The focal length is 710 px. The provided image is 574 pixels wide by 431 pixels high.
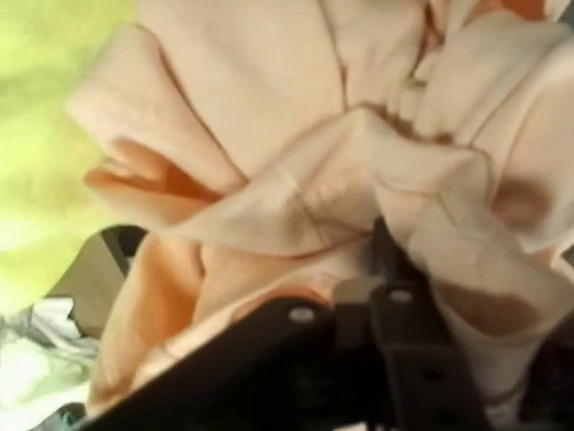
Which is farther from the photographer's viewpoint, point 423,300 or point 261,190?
point 261,190

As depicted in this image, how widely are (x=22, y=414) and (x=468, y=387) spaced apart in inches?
39.39

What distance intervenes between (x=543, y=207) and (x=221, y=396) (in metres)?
0.086

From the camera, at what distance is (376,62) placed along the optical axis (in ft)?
0.543

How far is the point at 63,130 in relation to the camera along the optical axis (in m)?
0.187

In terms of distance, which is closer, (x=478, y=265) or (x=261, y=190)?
(x=478, y=265)

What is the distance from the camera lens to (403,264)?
0.144m

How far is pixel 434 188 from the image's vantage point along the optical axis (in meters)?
0.151

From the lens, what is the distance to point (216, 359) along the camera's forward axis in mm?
109

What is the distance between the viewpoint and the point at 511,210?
0.155 m

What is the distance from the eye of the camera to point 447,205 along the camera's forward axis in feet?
0.474

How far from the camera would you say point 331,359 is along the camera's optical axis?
0.120 m

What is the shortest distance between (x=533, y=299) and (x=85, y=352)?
3.031 feet

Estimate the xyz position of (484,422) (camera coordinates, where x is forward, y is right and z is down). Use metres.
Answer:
(0.090, 0.025, 0.026)

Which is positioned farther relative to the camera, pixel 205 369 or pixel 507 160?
pixel 507 160

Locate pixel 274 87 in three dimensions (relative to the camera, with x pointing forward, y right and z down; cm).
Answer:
(16.8, -0.3, -3.1)

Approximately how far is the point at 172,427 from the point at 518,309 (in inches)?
2.56

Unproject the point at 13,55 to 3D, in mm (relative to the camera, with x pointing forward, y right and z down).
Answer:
(190, -74, -43)

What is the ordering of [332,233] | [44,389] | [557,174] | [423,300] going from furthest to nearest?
[44,389] > [332,233] > [557,174] > [423,300]

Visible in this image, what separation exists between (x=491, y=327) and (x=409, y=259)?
2.3 cm

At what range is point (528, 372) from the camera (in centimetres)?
11.4

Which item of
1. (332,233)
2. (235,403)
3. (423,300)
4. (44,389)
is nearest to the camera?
(235,403)
